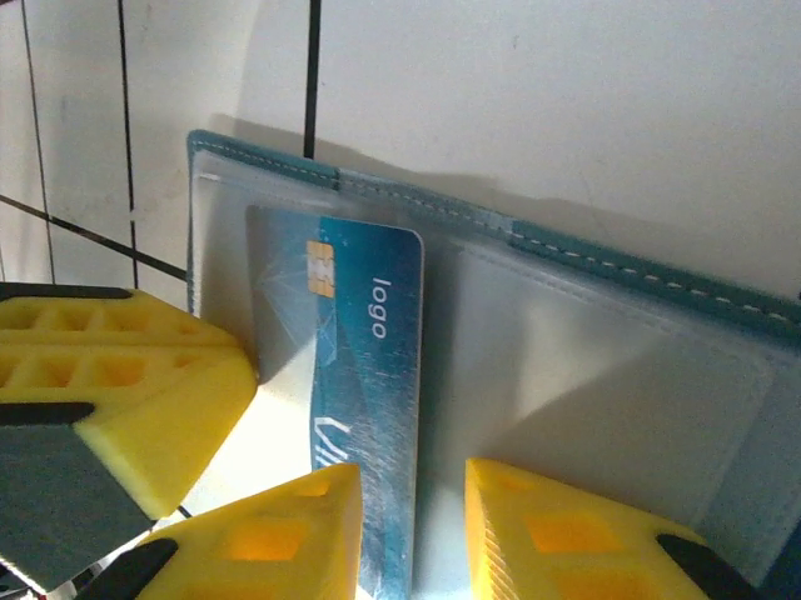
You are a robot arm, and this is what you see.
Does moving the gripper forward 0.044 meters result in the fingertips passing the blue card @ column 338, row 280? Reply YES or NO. YES.
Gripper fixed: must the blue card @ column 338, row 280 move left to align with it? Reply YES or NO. NO.
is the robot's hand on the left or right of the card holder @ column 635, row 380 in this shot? Left.
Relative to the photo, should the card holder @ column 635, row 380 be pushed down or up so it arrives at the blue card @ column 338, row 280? Up.
